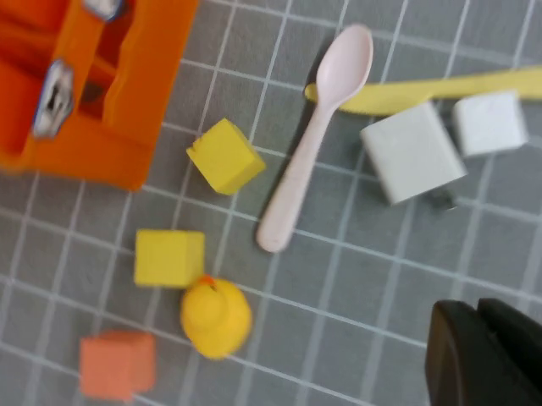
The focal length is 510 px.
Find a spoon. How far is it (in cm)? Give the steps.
Pixel: (345, 67)
Opposite edges: (260, 245), (365, 26)
Apparent size = sqrt((365 - 260)**2 + (245 - 26)**2) = 243 px
Real size ~ 16.7 cm
Depth = focal length * real size / apparent size = 510 * 16.7 / 243 = 35.0 cm
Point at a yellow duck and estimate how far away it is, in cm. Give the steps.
Pixel: (215, 309)
Opposite edges: (191, 340), (241, 291)
Apparent size = sqrt((241 - 191)**2 + (340 - 291)**2) = 70 px
Real size ~ 4.6 cm
Depth = focal length * real size / apparent size = 510 * 4.6 / 70 = 33.5 cm
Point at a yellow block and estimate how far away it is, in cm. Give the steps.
Pixel: (226, 160)
Opposite edges: (206, 133), (245, 184)
Apparent size = sqrt((245 - 206)**2 + (184 - 133)**2) = 64 px
Real size ~ 4.4 cm
Depth = focal length * real size / apparent size = 510 * 4.4 / 64 = 35.1 cm
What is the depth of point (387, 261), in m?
0.342
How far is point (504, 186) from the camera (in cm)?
32.8
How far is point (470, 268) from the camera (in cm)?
32.9
